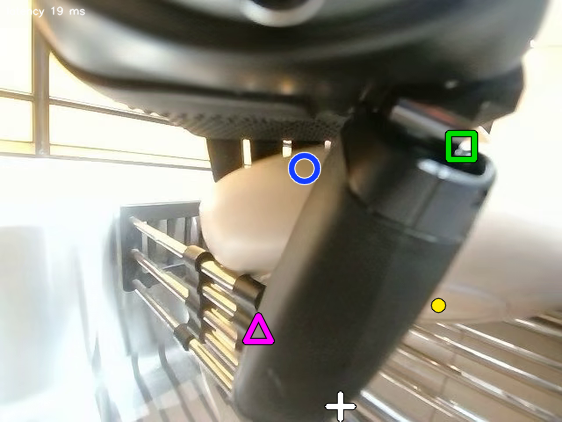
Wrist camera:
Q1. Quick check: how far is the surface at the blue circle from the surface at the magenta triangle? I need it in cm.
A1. 5.6 cm

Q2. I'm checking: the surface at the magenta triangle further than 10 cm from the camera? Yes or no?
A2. no

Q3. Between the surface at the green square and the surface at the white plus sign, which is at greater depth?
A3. the surface at the white plus sign

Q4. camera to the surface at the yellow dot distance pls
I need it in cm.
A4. 10.6 cm

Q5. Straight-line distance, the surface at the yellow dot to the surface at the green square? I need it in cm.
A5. 6.8 cm

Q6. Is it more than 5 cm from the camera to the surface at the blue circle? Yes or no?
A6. yes

